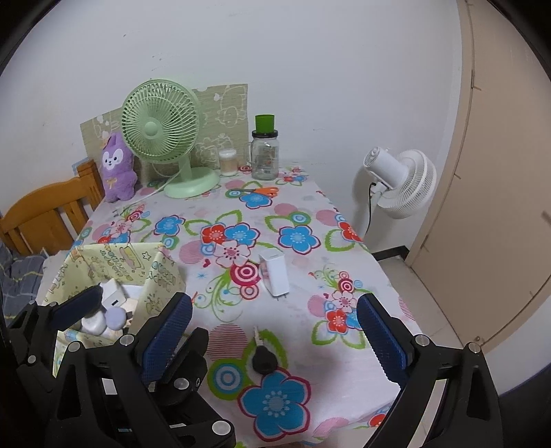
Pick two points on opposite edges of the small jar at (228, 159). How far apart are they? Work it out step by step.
Actual size ~ 8.6 cm
Edges: (227, 148), (230, 176)
Apparent size = sqrt((230 - 227)**2 + (176 - 148)**2) = 28 px
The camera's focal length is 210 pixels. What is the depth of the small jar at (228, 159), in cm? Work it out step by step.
Distance from the camera = focal length * actual size / apparent size = 210 * 8.6 / 28 = 64.5 cm
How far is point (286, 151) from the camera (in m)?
0.71
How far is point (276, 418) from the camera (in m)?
0.17
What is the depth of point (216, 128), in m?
0.60
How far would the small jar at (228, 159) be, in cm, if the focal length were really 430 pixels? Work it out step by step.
Distance from the camera = focal length * actual size / apparent size = 430 * 8.6 / 28 = 132.1 cm
